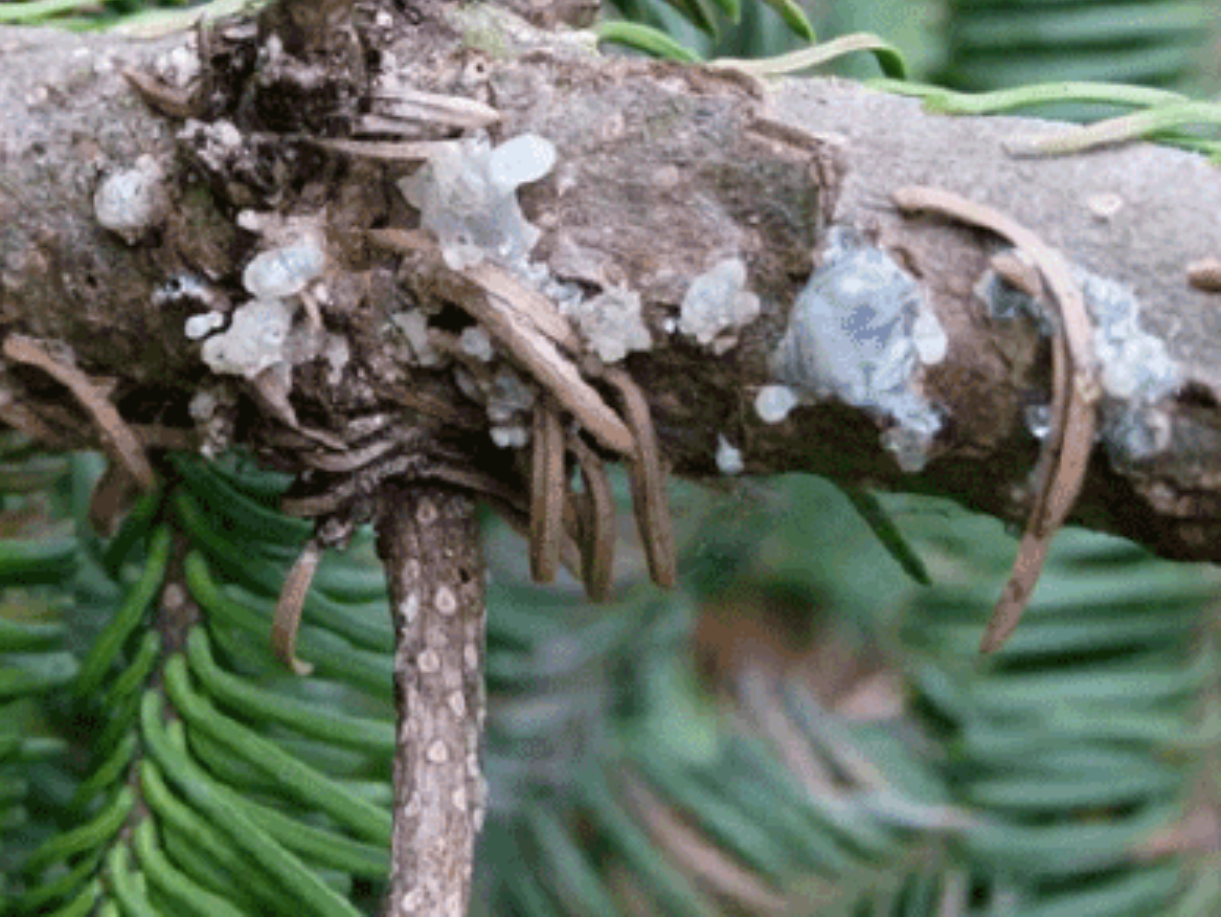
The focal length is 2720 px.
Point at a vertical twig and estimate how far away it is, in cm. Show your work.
Position in the image: (434, 698)
Edges: (431, 488), (434, 915)
Size in pixels = √((434 - 431)² + (915 - 488)²) = 427 px
Physical size ≈ 2.2 cm
Depth = focal length × physical size / size in pixels = 2720 × 2.2 / 427 = 14.0 cm
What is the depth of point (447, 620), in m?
0.14
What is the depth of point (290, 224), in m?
0.14
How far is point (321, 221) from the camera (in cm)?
14.1
